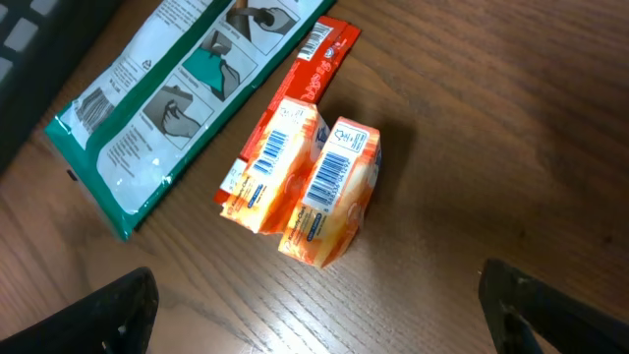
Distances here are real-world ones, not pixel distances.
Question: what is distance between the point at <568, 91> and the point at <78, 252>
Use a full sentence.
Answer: Measured in 3D, the distance from the point at <568, 91> to the point at <78, 252> is 36.6 cm.

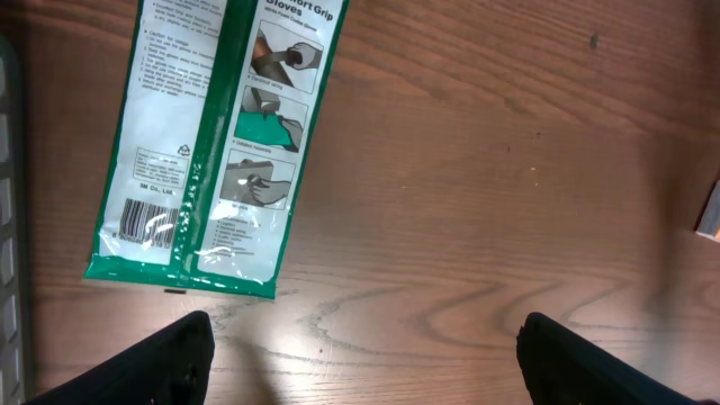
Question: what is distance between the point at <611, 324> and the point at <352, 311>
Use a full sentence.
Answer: Measured in 3D, the distance from the point at <611, 324> to the point at <352, 311> is 35.0 cm.

